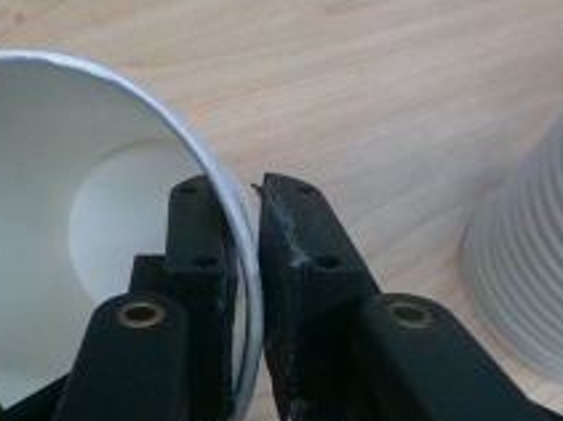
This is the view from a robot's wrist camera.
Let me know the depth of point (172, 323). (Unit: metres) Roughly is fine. about 0.07 metres
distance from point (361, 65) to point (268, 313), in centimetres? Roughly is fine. about 18 centimetres
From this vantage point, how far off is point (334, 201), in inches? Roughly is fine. about 8 inches
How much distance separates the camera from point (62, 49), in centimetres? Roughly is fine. about 24 centimetres
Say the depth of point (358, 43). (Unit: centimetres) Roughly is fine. about 25 centimetres
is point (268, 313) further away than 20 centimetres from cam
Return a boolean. false
